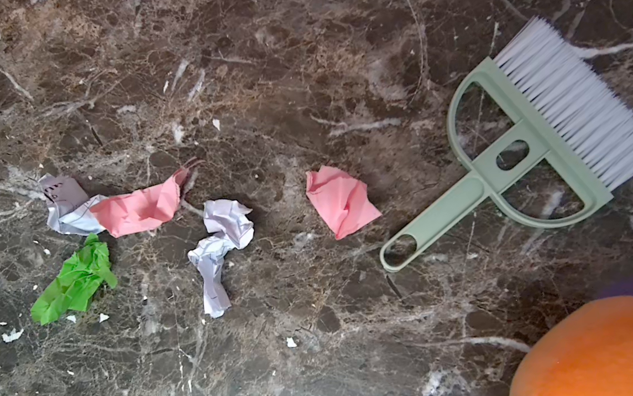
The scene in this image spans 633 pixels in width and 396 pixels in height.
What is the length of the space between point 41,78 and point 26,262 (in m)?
0.140

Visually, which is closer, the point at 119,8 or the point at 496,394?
the point at 496,394

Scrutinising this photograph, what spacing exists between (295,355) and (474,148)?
0.573ft

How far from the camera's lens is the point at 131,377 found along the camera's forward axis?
0.259 m

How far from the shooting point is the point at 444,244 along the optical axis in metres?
0.248

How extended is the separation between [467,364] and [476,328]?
0.075 feet

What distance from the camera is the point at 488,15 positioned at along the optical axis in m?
0.268

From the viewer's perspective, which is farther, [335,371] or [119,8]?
[119,8]

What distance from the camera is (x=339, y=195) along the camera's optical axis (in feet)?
0.807

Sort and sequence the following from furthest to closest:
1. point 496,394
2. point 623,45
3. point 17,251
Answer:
1. point 17,251
2. point 623,45
3. point 496,394

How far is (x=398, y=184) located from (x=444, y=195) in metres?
0.030

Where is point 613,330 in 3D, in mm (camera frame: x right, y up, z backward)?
(130, -55, -166)

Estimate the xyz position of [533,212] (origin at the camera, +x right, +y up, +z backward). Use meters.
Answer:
(0.136, -0.011, -0.246)

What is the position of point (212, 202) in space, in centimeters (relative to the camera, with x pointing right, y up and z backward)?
(-7.5, -0.4, -26.4)

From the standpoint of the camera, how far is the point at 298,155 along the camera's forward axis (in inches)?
10.60

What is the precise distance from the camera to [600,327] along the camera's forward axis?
170 millimetres

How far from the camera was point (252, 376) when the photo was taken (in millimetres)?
249

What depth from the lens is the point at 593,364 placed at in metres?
0.157

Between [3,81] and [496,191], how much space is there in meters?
0.388

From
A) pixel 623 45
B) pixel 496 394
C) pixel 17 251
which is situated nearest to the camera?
pixel 496 394

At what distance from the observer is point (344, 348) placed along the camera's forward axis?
0.244m

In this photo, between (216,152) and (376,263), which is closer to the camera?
(376,263)

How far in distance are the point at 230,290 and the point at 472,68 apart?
0.214 meters
